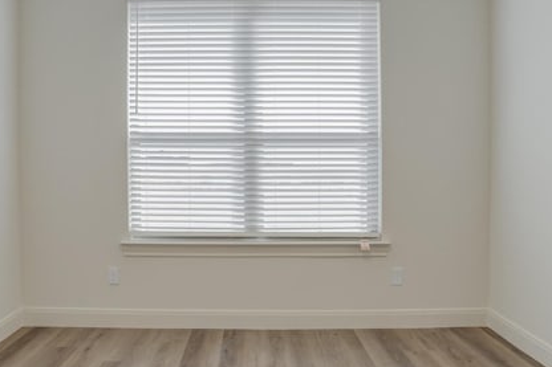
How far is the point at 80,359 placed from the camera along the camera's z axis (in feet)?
9.55

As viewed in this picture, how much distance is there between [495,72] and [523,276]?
140 centimetres

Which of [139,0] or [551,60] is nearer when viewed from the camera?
[551,60]

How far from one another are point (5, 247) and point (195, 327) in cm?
141

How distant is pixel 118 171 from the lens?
11.4ft

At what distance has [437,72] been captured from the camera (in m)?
3.59

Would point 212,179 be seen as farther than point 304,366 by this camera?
Yes

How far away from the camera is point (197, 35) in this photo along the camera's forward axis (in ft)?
11.4

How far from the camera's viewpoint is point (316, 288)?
11.7 ft

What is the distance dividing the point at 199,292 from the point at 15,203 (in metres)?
1.44

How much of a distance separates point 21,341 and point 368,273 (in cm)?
239

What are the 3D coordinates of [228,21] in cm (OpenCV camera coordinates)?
(-34, -114, 349)

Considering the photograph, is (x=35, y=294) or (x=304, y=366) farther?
(x=35, y=294)

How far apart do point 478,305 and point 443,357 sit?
755 millimetres

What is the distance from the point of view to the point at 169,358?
296 centimetres

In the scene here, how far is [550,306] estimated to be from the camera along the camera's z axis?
116 inches

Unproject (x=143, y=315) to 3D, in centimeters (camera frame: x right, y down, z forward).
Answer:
(-94, 94, 350)

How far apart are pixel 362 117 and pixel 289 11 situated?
908 millimetres

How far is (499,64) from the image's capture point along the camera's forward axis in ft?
11.5

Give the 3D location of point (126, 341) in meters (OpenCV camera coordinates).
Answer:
(-0.98, 1.03, 3.23)

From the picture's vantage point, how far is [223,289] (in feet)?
11.6
